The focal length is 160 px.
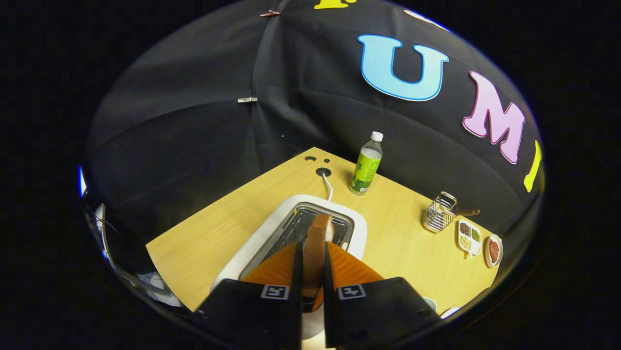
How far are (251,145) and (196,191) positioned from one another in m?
0.37

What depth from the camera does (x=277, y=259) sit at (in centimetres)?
10.5

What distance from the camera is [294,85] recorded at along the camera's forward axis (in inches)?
23.57

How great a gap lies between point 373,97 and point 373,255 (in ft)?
1.89

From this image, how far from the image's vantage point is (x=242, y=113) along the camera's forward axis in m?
0.61

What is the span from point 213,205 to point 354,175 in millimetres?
428

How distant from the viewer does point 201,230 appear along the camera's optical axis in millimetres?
307

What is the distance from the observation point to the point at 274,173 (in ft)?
1.76

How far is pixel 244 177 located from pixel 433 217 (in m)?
0.85

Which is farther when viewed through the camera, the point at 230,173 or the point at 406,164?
the point at 230,173

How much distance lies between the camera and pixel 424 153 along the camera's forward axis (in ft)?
1.59

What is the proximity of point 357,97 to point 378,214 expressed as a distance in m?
0.48

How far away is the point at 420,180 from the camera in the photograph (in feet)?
1.76

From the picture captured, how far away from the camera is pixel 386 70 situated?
382mm

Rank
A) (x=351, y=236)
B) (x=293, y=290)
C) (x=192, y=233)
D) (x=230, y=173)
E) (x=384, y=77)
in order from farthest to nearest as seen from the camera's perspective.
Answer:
1. (x=230, y=173)
2. (x=384, y=77)
3. (x=192, y=233)
4. (x=351, y=236)
5. (x=293, y=290)

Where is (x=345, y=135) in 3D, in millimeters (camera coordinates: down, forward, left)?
(-221, 628, -130)

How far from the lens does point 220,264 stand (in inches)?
9.77

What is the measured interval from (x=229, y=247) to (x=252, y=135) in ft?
2.02

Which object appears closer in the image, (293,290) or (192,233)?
(293,290)

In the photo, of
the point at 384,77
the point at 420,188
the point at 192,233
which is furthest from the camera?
the point at 420,188

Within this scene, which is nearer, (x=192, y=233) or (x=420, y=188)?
(x=192, y=233)

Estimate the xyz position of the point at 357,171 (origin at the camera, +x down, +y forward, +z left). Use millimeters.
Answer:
(-33, 451, -125)

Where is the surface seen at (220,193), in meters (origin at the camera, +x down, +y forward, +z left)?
(0.066, 0.696, 0.469)
